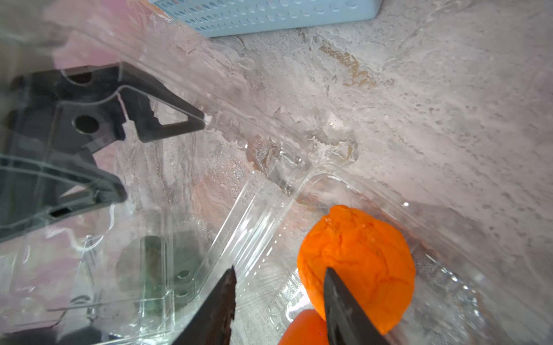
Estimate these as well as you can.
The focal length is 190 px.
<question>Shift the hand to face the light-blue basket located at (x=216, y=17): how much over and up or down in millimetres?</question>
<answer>76 millimetres left and 138 millimetres up</answer>
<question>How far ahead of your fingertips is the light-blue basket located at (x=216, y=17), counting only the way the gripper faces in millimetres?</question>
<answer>227 millimetres</answer>
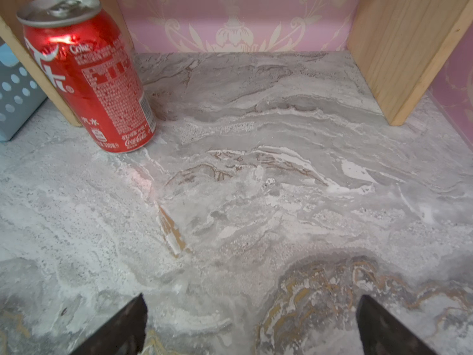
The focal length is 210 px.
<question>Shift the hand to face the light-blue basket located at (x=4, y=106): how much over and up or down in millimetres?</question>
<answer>271 millimetres left and 57 millimetres up</answer>
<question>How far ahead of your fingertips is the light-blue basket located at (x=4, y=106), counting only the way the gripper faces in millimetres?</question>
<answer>182 millimetres</answer>
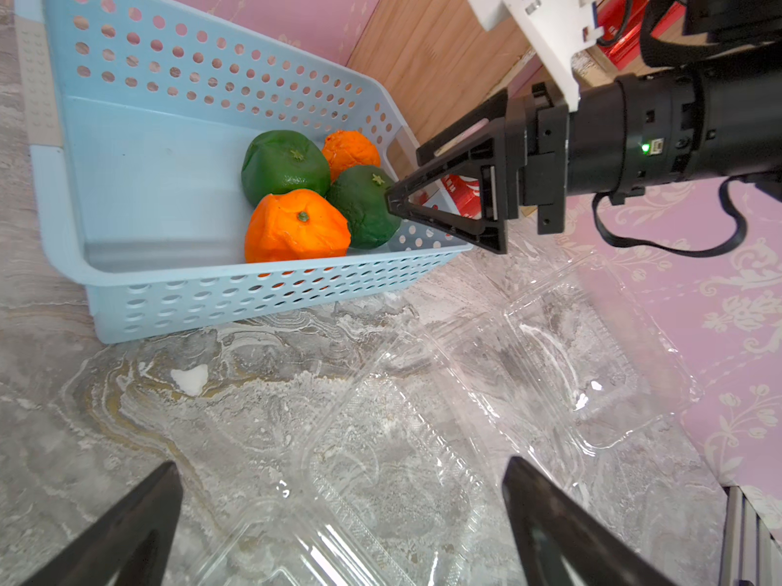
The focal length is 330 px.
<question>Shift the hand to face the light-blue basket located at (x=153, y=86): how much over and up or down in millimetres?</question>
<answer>153 millimetres left and 104 millimetres up</answer>
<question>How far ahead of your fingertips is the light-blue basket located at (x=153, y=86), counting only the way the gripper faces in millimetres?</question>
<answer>244 millimetres</answer>
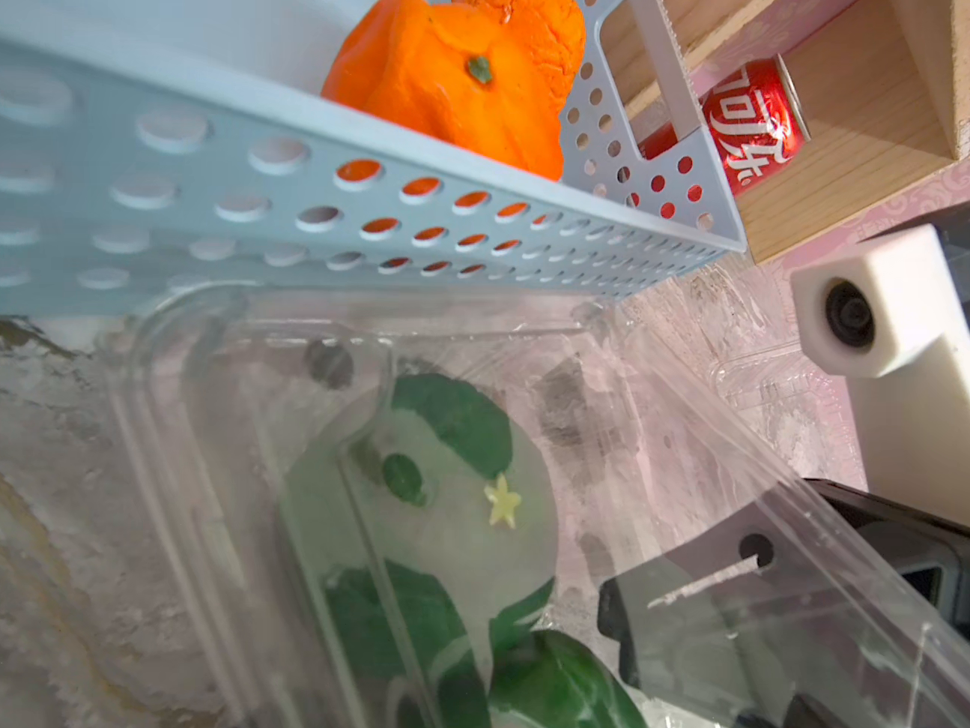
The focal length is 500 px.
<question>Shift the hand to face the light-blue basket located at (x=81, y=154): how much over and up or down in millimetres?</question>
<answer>63 millimetres left and 89 millimetres up</answer>
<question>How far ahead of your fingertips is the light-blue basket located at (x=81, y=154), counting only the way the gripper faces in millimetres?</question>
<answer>16 millimetres</answer>
